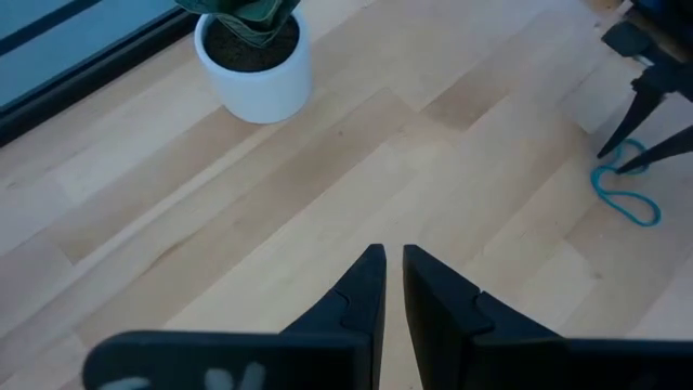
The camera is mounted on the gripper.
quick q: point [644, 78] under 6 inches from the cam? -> no
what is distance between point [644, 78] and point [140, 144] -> 18.3 inches
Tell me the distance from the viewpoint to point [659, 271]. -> 12.9 inches
